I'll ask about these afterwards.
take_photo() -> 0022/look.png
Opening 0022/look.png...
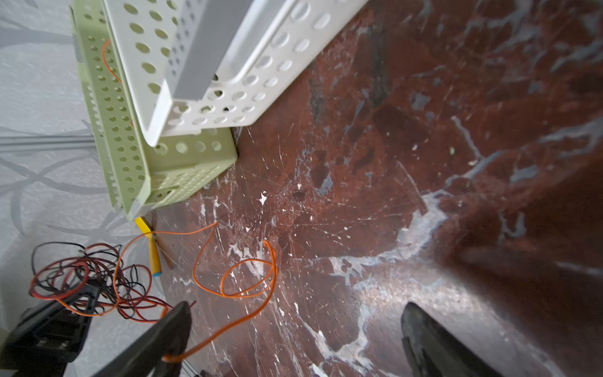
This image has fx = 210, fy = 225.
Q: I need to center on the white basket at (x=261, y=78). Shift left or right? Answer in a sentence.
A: For alignment with the white basket at (x=261, y=78), the direction of travel is left.
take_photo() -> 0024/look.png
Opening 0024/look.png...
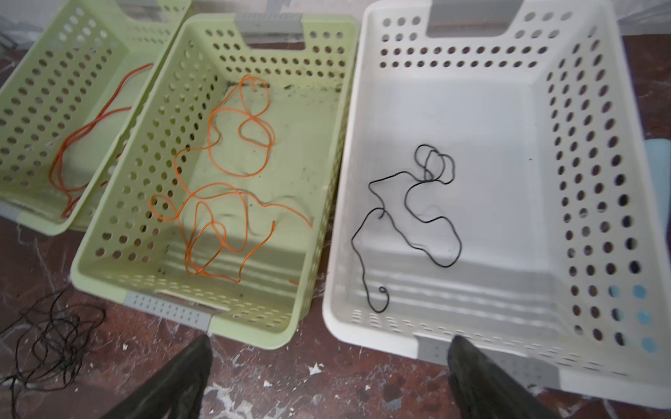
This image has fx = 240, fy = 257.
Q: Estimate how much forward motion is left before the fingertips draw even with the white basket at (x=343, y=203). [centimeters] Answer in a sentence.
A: The fingertips would come level with the white basket at (x=343, y=203) after a forward move of 10.6 centimetres.
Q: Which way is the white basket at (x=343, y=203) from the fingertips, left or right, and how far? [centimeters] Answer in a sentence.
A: With respect to the gripper tips, the lateral displacement of the white basket at (x=343, y=203) is 1.5 centimetres to the right.
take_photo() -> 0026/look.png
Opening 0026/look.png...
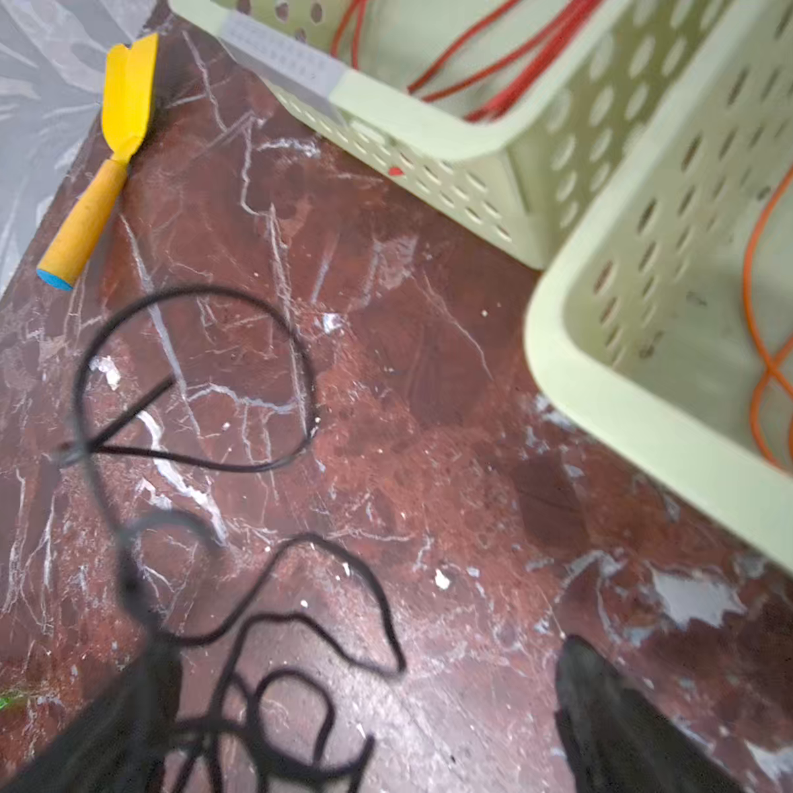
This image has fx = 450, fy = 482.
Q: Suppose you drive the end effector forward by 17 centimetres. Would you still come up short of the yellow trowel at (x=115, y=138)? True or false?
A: true
